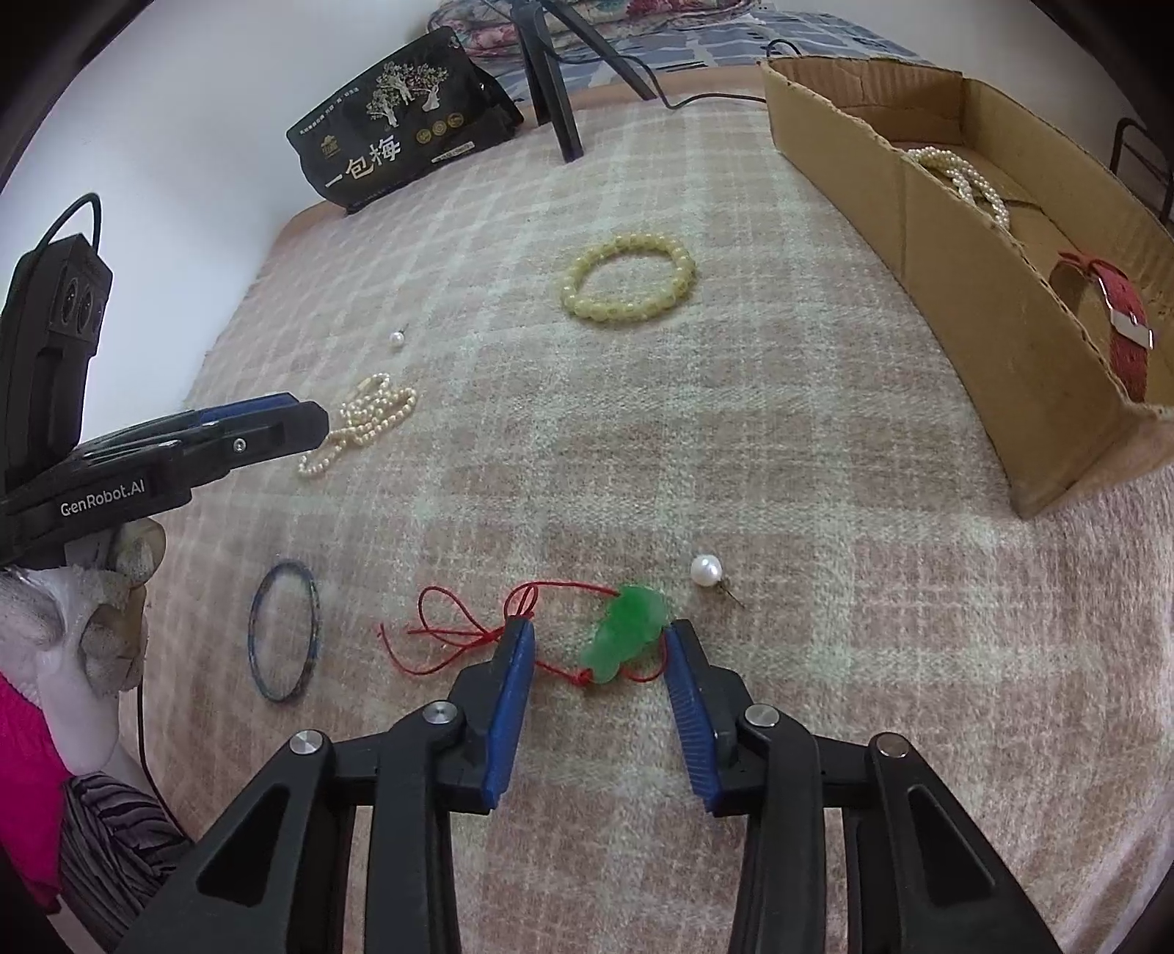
Prompt: Where in the image do you see a pearl earring, and how far from the camera (in centimetres)?
Response: [706, 569], 12.0 centimeters

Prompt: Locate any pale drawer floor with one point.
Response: Pale drawer floor not found

